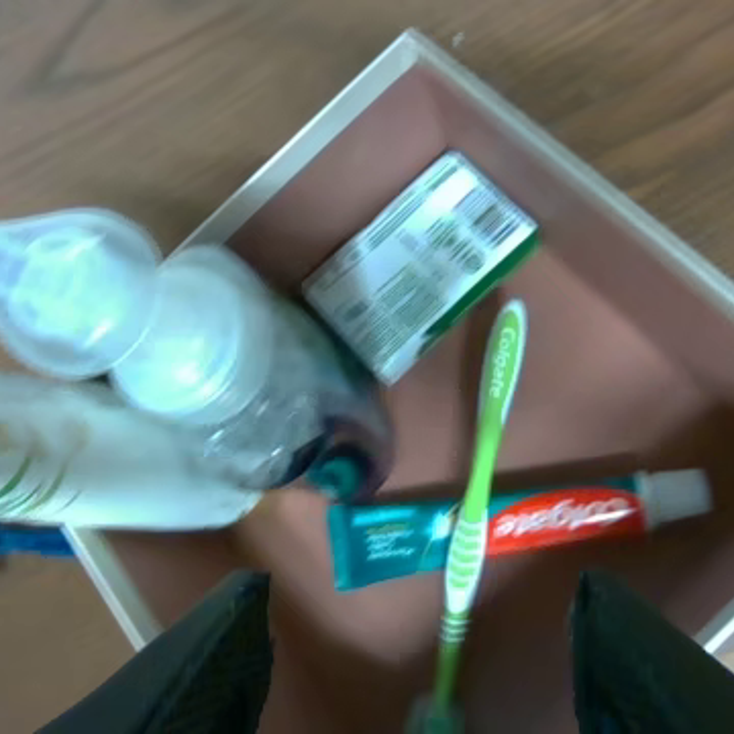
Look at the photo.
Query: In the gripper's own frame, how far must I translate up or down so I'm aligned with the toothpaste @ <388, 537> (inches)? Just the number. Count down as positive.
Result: 4
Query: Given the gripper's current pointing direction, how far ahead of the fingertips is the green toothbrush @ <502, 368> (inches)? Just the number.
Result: 7
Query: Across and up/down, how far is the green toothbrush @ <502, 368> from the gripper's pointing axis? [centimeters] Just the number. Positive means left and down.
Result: -4, 5
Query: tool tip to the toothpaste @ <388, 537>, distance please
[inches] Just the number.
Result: 6
